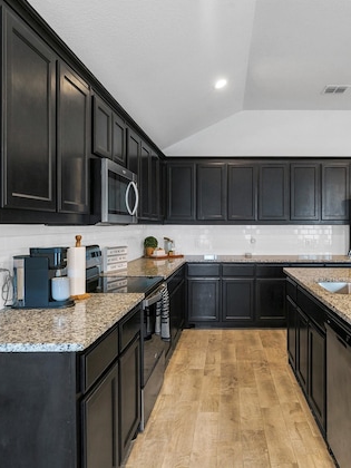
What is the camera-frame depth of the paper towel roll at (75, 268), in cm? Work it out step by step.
Edge pixels: (76, 246), (76, 297)
Actual size across the line of sight ≈ 30.0 cm
Size in the image = 297 - 246 = 51 px
Focal length ≈ 370 px
Depth = focal length · actual size / size in the image = 370 · 30.0 / 51 = 217.6 cm
